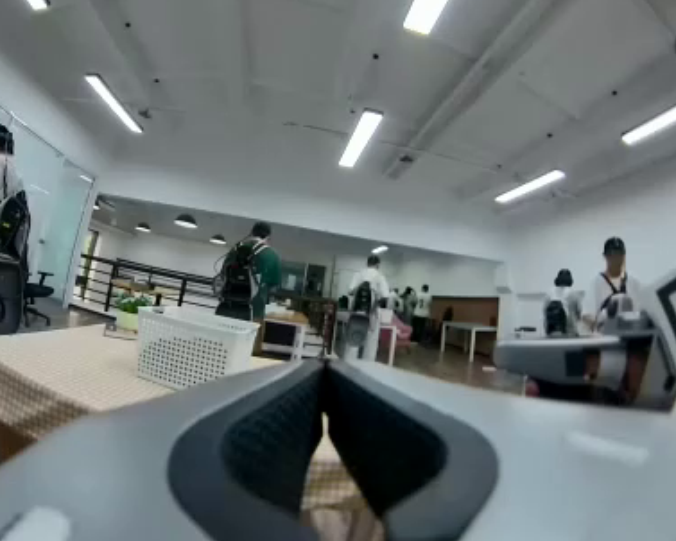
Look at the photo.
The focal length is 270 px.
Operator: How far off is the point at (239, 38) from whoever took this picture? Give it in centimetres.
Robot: 219 cm
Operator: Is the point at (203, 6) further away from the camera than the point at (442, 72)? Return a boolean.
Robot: false
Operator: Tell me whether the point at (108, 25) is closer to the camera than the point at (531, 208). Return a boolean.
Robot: true
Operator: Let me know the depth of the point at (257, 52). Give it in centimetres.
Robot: 243 cm
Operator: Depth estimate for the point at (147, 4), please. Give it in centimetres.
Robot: 158 cm
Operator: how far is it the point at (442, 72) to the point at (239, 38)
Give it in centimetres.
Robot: 233 cm
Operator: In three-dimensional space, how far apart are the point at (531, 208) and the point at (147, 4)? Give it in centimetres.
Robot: 674 cm
